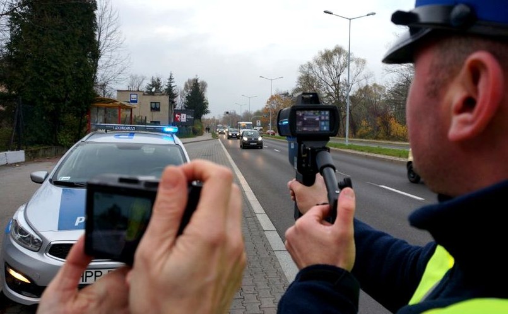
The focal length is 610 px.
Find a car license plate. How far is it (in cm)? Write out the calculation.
Location: (93, 275)
Endpoints: (79, 280), (115, 268)
Size in the image = √((115 - 79)² + (280 - 268)²) = 38 px
Real size ≈ 25.4 cm
Depth = focal length × real size / size in the image = 610 × 25.4 / 38 = 407.7 cm
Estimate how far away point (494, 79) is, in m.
2.215
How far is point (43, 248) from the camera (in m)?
4.323
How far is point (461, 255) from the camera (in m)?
2.264
